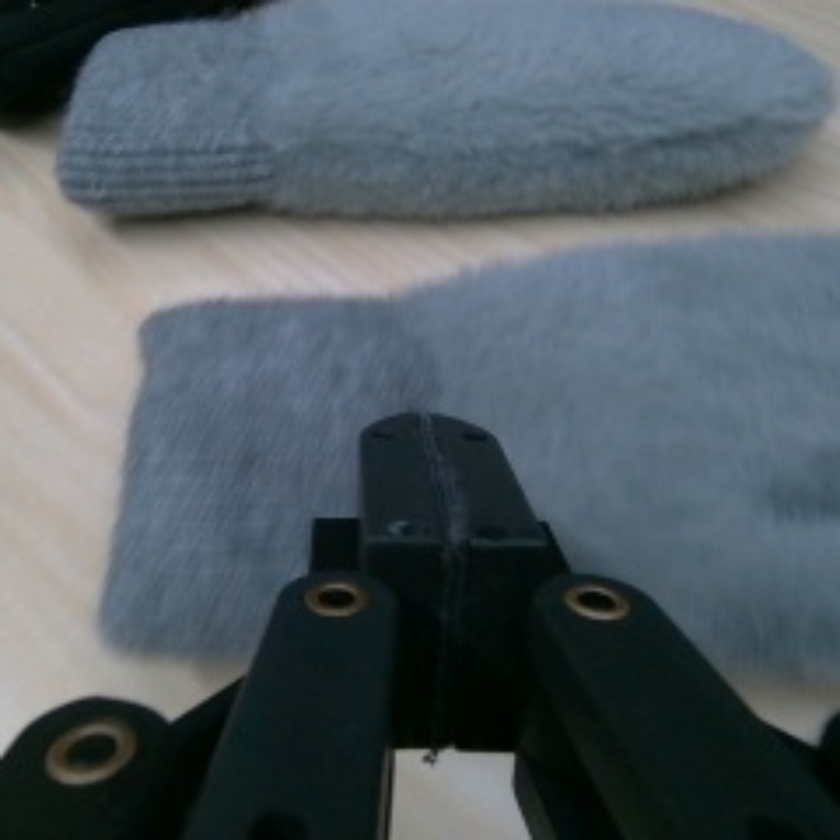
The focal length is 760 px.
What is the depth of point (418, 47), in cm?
21.3
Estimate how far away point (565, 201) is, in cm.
21.7
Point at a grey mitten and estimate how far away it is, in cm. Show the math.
Location: (435, 110)
Opposite edges: (71, 108), (831, 108)
Size in the image = 831 − 71 = 760 px
Actual size ≈ 20.9 cm
Distance from the camera = focal length × actual size / size in the image = 760 × 20.9 / 760 = 20.9 cm
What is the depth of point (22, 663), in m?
0.160
